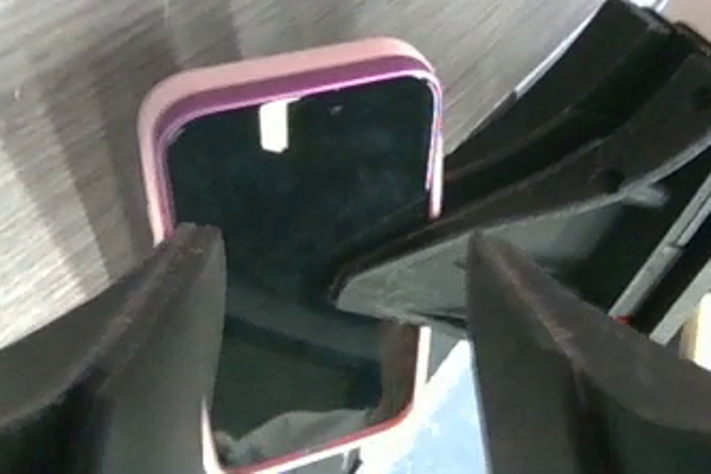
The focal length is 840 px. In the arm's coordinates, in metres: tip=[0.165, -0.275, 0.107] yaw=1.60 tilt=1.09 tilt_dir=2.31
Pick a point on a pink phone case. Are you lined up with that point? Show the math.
Pink phone case: at (188, 95)
Spot straight below the gripper: (16, 158)
Error right in the image ≈ 0.017 m
Error up in the image ≈ 0.018 m
Image right, in the arm's axes = (cos(yaw), sin(yaw)) = (cos(1.60), sin(1.60)) = (-0.029, 1.000)
Image up, in the arm's axes = (-sin(yaw), cos(yaw)) = (-1.000, -0.029)
Move = error right × image right + error up × image up = 0.017 × (-0.029, 1.000) + 0.018 × (-1.000, -0.029) = (-0.018, 0.016) m
Target = tip + move = (0.165, -0.275) + (-0.018, 0.016) = (0.147, -0.259) m
Length of the move = √((-0.018)² + 0.016²) = 0.024 m
Lined up (within 0.02 m)? 0.024 ≥ 0.02, so no
